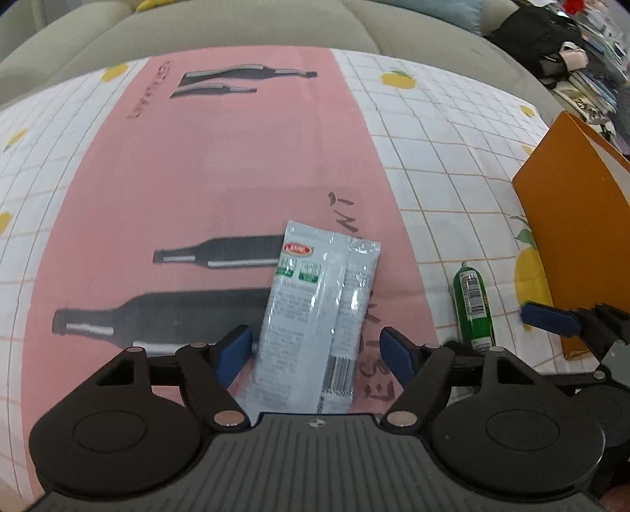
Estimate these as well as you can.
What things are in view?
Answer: Silvery packet, green item, orange box, table coverings, sofa, cushions, gripper
Checking: how far is the pale grey-blue snack packet near (315, 300) from the point at (307, 255)? Tell me briefly.
Answer: Close to 2.7 cm.
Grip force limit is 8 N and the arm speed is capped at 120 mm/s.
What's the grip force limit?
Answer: 8 N
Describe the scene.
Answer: A table is covered with a white checked cloth with lemons on it and a pink runner printed with dark bottles. A silvery packet lies between the gripper's jaws, with a green item and an orange box to the right. A pale sofa with cushions is behind the table.
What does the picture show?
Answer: A gripper is positioned at a silvery packet on a covered table in front of a sofa.
